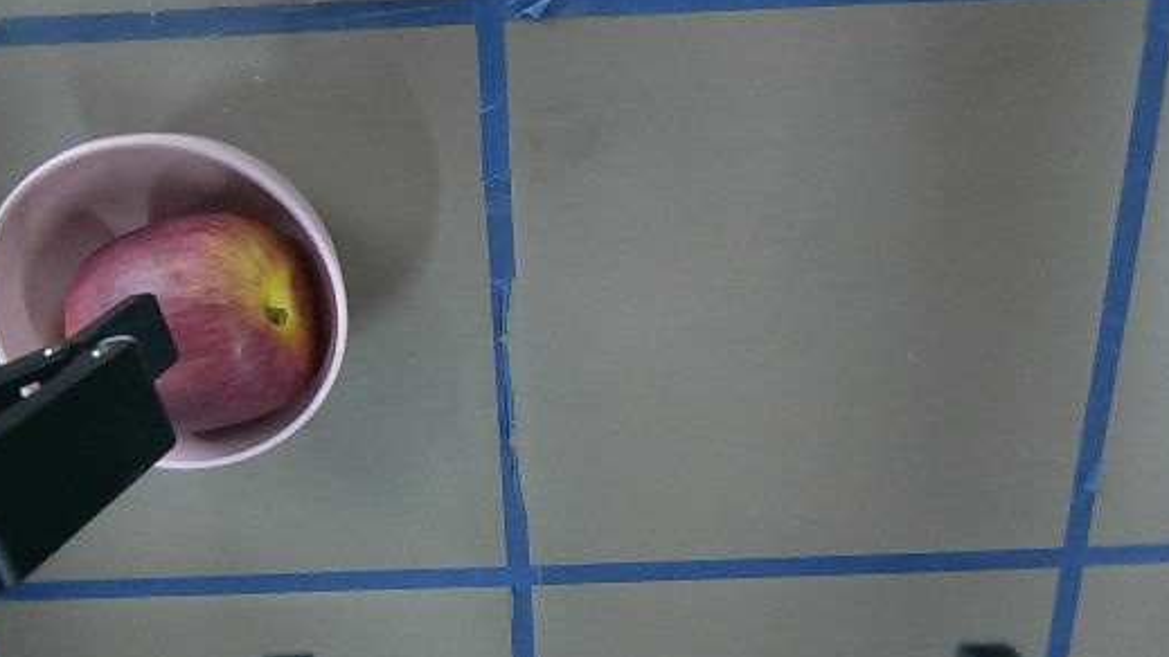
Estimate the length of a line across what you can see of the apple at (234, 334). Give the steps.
Physical span ≈ 7.9 cm
Edges: (120, 239), (301, 391)
Apparent span = sqrt((301 - 120)^2 + (391 - 239)^2) = 236 px
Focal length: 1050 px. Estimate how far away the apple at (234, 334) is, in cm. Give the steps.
Depth = focal length * physical span / apparent span = 1050 * 7.9 / 236 = 35.1 cm
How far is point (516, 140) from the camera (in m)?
0.381
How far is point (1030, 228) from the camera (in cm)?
39.1
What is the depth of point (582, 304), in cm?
40.4
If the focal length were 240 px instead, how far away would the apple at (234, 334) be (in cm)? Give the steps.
Depth = focal length * physical span / apparent span = 240 * 7.9 / 236 = 8.0 cm
